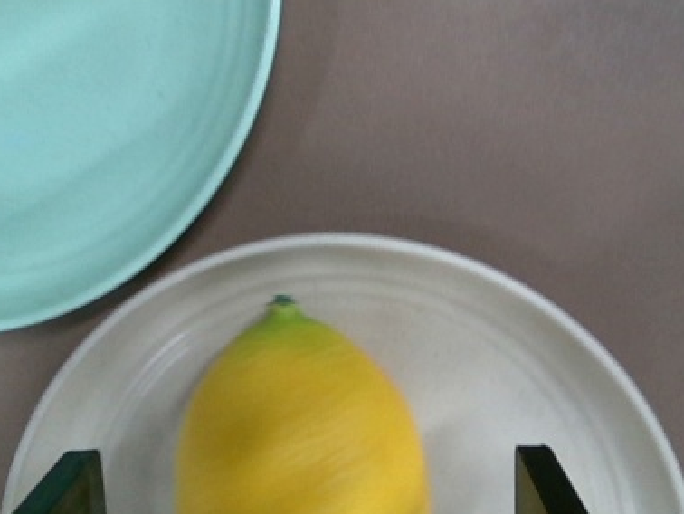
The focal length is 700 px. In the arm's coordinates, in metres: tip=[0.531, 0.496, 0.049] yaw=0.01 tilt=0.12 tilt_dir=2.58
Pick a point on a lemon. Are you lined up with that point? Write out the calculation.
Lemon: at (303, 482)
Where the gripper would land: (317, 440)
Gap right in the image ~ -0.003 m
Gap up in the image ~ -0.009 m
Image right, in the arm's axes = (cos(yaw), sin(yaw)) = (cos(0.01), sin(0.01)) = (1.000, 0.010)
Image up, in the arm's axes = (-sin(yaw), cos(yaw)) = (-0.010, 1.000)
Move = gap right * image right + gap up * image up = -0.003 * (1.000, 0.010) + (-0.009) * (-0.010, 1.000) = (-0.003, -0.009) m
Goal = tip + move = (0.531, 0.496) + (-0.003, -0.009) = (0.528, 0.487) m
Length of the move = sqrt((-0.003)**2 + (-0.009)**2) = 0.009 m
Lined up (within 0.02 m)? 0.009 < 0.02, so yes
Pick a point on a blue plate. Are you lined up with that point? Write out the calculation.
Blue plate: at (69, 138)
Where the gripper would land: (317, 440)
Gap right in the image ~ -0.079 m
Gap up in the image ~ 0.078 m
Image right, in the arm's axes = (cos(yaw), sin(yaw)) = (cos(0.01), sin(0.01)) = (1.000, 0.010)
Image up, in the arm's axes = (-sin(yaw), cos(yaw)) = (-0.010, 1.000)
Move = gap right * image right + gap up * image up = -0.079 * (1.000, 0.010) + 0.078 * (-0.010, 1.000) = (-0.080, 0.077) m
Goal = tip + move = (0.531, 0.496) + (-0.080, 0.077) = (0.451, 0.573) m
Length of the move = sqrt((-0.080)**2 + 0.077**2) = 0.111 m
Lined up (within 0.02 m)? 0.111 >= 0.02, so no
